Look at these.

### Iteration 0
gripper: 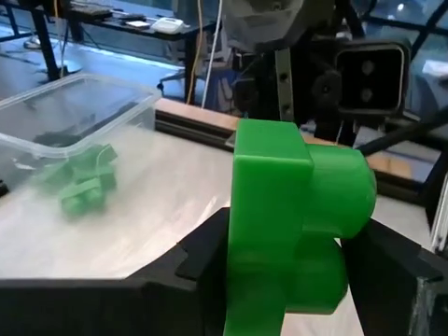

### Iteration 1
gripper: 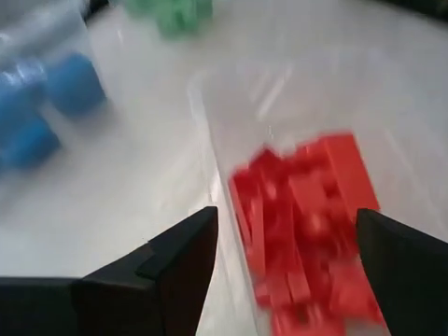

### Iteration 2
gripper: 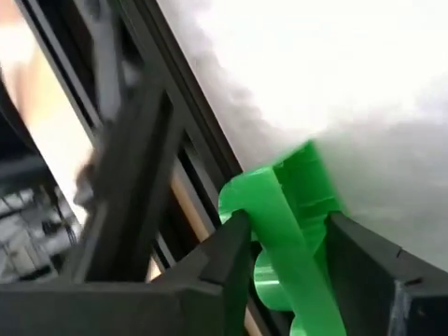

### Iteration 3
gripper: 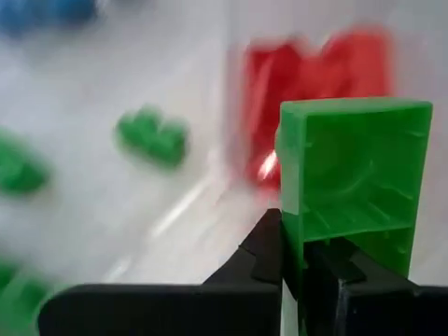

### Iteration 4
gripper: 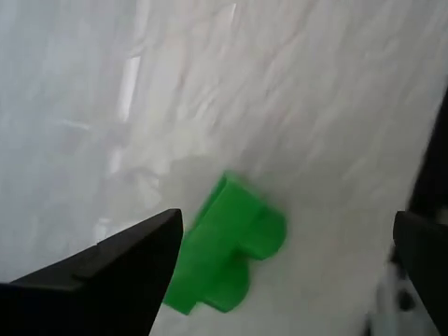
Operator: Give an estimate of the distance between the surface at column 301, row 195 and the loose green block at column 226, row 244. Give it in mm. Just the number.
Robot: 51
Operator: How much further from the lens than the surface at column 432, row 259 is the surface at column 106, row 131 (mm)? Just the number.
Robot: 89
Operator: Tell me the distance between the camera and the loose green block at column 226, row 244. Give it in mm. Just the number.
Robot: 140
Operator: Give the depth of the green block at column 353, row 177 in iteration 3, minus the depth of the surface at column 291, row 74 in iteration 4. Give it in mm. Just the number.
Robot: -72
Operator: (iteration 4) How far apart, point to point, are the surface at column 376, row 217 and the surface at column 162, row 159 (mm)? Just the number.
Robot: 122
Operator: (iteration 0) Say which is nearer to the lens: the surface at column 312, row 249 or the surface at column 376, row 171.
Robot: surface at column 312, row 249
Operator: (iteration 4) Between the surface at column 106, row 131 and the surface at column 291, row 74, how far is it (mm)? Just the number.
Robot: 103
